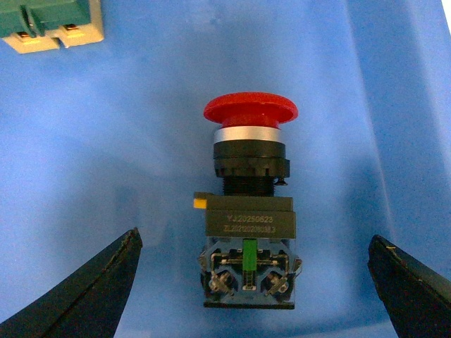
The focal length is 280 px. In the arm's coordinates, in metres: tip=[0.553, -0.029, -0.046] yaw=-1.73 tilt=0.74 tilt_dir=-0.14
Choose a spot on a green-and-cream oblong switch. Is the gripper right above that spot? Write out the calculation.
Green-and-cream oblong switch: pixel (53, 24)
Going straight down, the gripper lands at: (249, 232)
Gap right in the picture ≈ -0.087 m
Gap up in the picture ≈ 0.088 m
Picture right, in the arm's axes = (cos(yaw), sin(yaw)) = (cos(-1.73), sin(-1.73)) = (-0.159, -0.987)
Picture up, in the arm's axes = (-sin(yaw), cos(yaw)) = (0.987, -0.159)
Move = gap right × picture right + gap up × picture up = -0.087 × (-0.159, -0.987) + 0.088 × (0.987, -0.159) = (0.101, 0.072) m
Target = tip + move = (0.553, -0.029) + (0.101, 0.072) = (0.654, 0.043) m
Distance to move = √(0.101² + 0.072²) = 0.124 m
Lined up (within 0.02 m)? 0.124 ≥ 0.02, so no
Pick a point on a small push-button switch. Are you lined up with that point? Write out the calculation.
Small push-button switch: pixel (250, 177)
Going straight down, the gripper lands at: (249, 232)
Gap right in the picture ≈ 0.000 m
Gap up in the picture ≈ 0.020 m
Picture right, in the arm's axes = (cos(yaw), sin(yaw)) = (cos(-1.73), sin(-1.73)) = (-0.159, -0.987)
Picture up, in the arm's axes = (-sin(yaw), cos(yaw)) = (0.987, -0.159)
Move = gap right × picture right + gap up × picture up = 0.000 × (-0.159, -0.987) + 0.020 × (0.987, -0.159) = (0.020, -0.003) m
Target = tip + move = (0.553, -0.029) + (0.020, -0.003) = (0.573, -0.032) m
Distance to move = √(0.020² + (-0.003)²) = 0.02022 m
Lined up (within 0.02 m)? 0.02022 ≥ 0.02, so no
